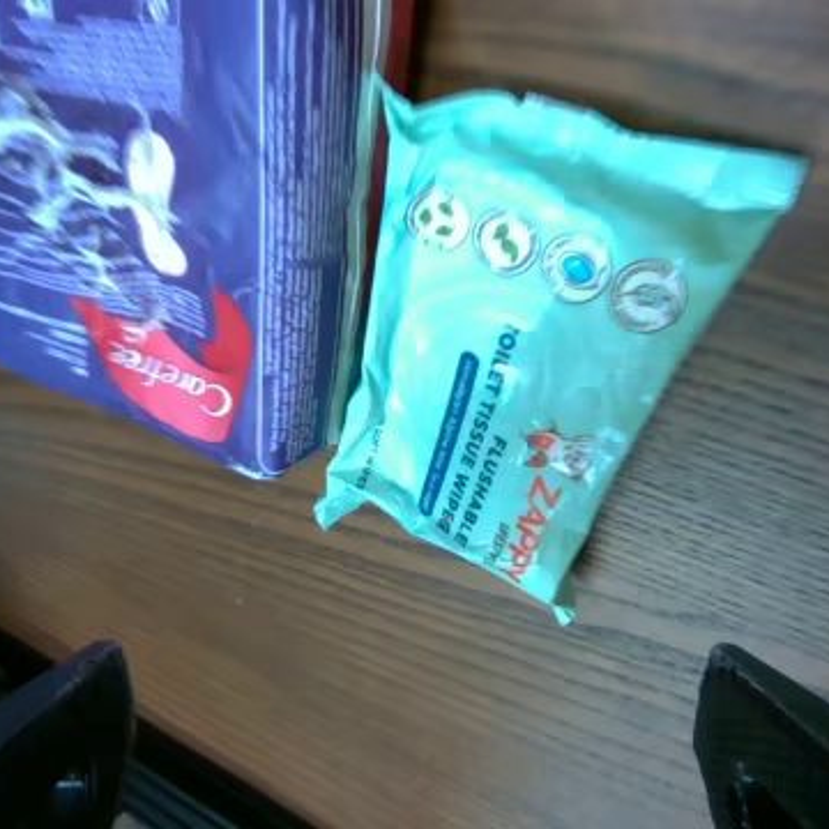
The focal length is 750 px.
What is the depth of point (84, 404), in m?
0.303
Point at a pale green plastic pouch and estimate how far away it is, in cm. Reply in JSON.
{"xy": [572, 229], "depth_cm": 14.9}
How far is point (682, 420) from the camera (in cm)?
18.0
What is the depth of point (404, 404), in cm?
18.6
